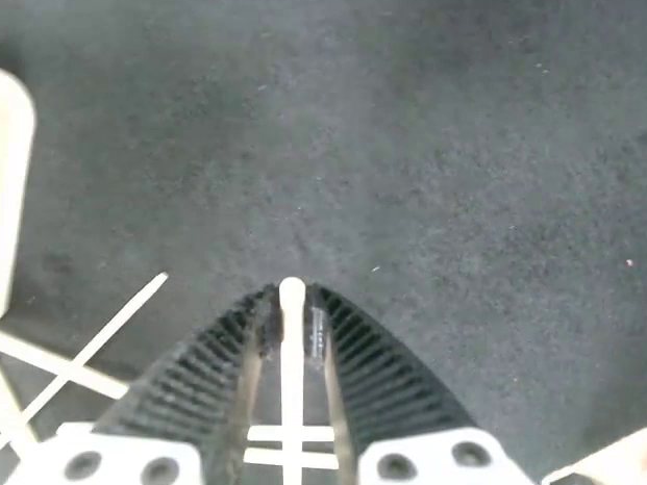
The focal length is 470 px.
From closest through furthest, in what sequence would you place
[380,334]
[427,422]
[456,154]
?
[427,422]
[380,334]
[456,154]

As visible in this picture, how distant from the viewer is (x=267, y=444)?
260 millimetres

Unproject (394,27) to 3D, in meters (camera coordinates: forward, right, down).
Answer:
(0.173, 0.026, -0.079)

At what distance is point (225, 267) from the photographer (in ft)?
0.746

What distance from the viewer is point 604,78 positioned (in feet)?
0.543

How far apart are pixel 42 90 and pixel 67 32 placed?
3.2 cm

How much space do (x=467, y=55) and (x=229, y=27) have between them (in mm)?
93

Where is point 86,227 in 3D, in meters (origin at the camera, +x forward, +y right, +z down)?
(0.243, -0.121, -0.008)

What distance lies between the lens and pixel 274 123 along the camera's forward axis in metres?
0.196

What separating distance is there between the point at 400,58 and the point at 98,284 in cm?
19.1

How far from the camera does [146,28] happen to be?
19.7cm

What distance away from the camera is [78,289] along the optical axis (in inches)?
10.17

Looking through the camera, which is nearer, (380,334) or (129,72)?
(380,334)

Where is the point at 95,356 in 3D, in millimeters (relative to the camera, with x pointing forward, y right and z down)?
(271, -131, 65)

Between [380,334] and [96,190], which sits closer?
[380,334]

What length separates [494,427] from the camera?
0.221m

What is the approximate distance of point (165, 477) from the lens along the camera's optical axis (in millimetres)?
77

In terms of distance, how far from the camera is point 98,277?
0.252 meters

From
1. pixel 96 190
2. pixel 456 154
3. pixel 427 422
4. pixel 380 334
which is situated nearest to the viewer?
pixel 427 422

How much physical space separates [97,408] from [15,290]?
0.084 metres

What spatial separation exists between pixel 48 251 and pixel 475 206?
0.220 meters

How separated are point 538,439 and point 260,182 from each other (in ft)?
0.564
